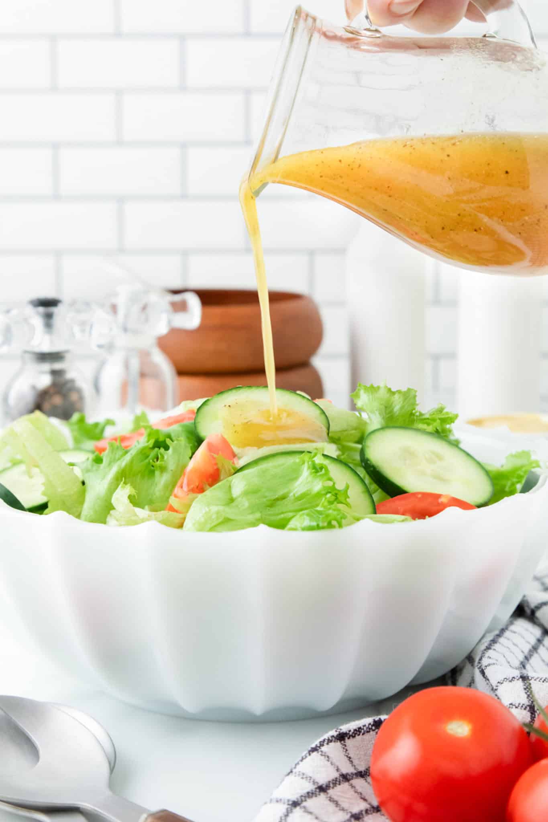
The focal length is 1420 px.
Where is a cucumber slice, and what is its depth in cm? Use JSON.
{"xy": [339, 477], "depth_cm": 65.6}
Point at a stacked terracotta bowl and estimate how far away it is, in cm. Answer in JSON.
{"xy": [243, 344], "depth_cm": 110.5}
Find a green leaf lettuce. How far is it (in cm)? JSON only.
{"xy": [274, 498], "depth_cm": 64.4}
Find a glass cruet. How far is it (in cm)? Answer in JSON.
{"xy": [138, 348], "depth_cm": 110.3}
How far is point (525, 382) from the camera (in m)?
1.186
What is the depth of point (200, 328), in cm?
111.6
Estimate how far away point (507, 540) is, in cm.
64.4
